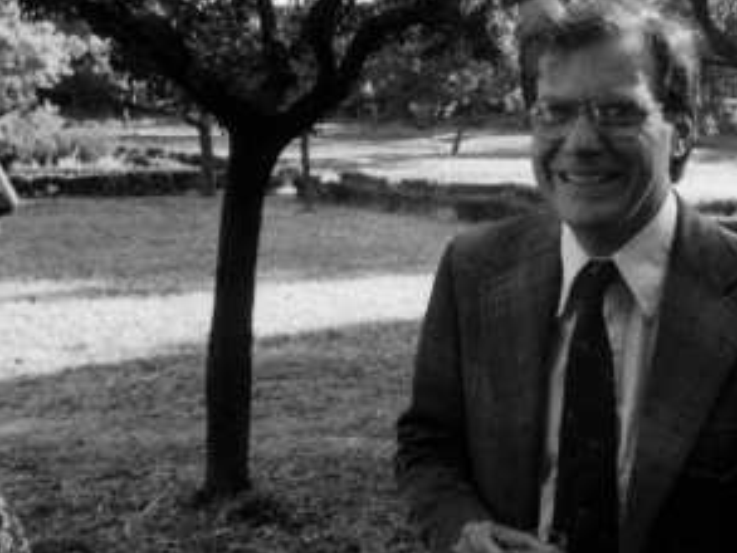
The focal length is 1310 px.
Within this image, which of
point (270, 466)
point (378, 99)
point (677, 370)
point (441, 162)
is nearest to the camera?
point (677, 370)

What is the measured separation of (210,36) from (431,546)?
461 cm

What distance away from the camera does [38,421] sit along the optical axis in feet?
35.8

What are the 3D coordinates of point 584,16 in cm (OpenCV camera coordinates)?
(42, -50, 250)

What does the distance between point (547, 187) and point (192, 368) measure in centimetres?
1099

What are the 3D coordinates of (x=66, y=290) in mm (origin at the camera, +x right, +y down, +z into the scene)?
(-4266, 202, 19362)

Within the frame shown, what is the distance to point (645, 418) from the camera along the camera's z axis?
7.93 feet

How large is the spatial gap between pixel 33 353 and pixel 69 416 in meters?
3.24

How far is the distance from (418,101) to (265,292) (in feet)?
21.9

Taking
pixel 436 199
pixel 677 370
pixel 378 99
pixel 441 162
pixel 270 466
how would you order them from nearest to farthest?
pixel 677 370
pixel 270 466
pixel 378 99
pixel 436 199
pixel 441 162

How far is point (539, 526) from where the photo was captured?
2538 mm

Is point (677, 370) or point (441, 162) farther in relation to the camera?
point (441, 162)

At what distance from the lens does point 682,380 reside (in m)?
2.42

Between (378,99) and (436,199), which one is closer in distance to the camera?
(378,99)

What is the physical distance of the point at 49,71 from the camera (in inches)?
1654

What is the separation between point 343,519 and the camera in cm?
748

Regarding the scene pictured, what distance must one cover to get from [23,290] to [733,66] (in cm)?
1060

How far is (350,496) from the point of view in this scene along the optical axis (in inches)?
313

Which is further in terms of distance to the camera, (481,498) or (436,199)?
(436,199)

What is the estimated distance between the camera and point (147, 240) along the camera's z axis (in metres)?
28.2

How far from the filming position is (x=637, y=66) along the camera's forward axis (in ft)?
8.24

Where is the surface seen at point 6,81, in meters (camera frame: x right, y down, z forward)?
(-0.67, -0.37, 2.57)

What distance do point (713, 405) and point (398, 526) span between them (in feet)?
16.6
